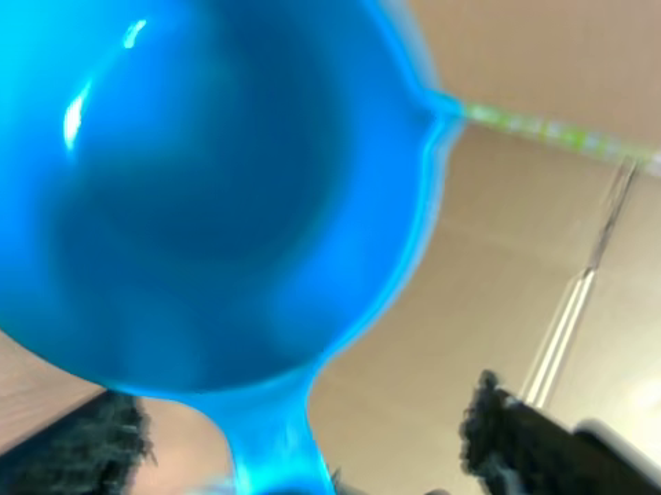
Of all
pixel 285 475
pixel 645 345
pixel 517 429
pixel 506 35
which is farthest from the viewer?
pixel 645 345

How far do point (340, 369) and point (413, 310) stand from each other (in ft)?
0.602

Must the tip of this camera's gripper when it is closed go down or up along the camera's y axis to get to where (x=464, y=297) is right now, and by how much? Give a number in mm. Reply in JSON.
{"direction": "down", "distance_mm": 58}

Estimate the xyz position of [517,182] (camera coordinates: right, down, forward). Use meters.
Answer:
(0.341, -0.120, 0.830)

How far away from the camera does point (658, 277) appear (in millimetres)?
739

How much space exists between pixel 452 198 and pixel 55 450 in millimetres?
847

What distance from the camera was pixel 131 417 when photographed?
0.090m

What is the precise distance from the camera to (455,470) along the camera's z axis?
80.5 cm

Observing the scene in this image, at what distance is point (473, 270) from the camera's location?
0.830 metres

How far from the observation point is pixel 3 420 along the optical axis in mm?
339

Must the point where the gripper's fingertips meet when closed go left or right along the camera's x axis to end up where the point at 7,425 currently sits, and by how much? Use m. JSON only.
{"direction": "left", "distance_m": 0.253}

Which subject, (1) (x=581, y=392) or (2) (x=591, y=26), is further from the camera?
(1) (x=581, y=392)

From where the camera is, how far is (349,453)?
0.852 metres

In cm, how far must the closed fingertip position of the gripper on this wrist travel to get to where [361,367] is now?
79.5

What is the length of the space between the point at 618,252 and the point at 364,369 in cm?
48.6

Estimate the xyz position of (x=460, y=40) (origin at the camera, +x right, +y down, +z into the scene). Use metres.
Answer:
(0.177, -0.283, 0.615)

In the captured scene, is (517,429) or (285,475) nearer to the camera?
(517,429)

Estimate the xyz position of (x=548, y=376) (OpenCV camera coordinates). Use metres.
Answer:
(0.373, 0.220, 0.773)

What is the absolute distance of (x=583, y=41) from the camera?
0.548 meters

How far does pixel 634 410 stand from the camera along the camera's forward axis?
0.727 meters

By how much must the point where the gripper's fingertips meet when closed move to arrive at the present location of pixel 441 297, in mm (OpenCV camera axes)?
(209, 59, 743)

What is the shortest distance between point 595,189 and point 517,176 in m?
0.129

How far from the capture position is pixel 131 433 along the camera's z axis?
9.0cm

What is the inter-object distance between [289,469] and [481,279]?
776 mm

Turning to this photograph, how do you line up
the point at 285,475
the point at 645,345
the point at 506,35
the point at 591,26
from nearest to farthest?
the point at 285,475 < the point at 591,26 < the point at 506,35 < the point at 645,345

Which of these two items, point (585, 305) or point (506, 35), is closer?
point (506, 35)

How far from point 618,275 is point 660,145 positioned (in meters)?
0.215
